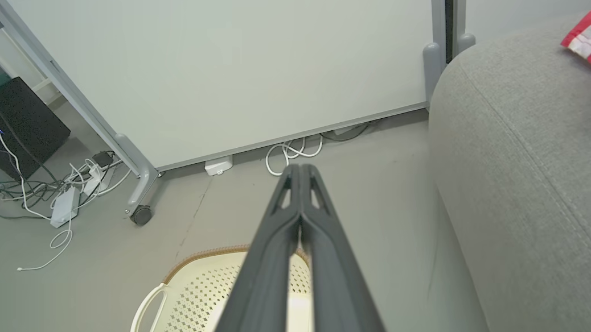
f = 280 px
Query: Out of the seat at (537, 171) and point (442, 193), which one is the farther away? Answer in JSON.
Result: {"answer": "point (442, 193)"}
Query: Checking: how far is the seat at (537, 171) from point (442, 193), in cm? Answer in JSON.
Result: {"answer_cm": 25.3}
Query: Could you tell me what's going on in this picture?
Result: A gripper points down over a grey floor with a cream basket, a wheeled whiteboard, some tangled cables and a piece of grey upholstered furniture around it.
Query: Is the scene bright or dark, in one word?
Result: Bright
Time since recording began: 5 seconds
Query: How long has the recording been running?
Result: 5 seconds
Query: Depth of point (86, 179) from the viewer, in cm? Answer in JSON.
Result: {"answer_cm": 129.4}
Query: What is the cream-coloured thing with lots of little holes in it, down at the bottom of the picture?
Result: a perforated basket
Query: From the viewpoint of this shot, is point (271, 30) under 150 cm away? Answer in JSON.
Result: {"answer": true}
